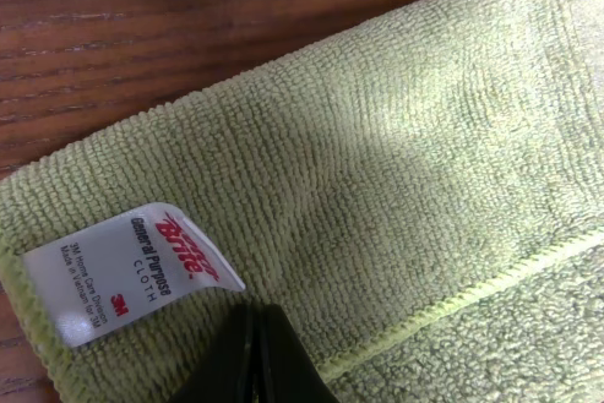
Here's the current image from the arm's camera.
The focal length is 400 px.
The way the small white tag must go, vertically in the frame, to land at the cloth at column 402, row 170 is up.
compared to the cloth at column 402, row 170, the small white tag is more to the left in this shot.
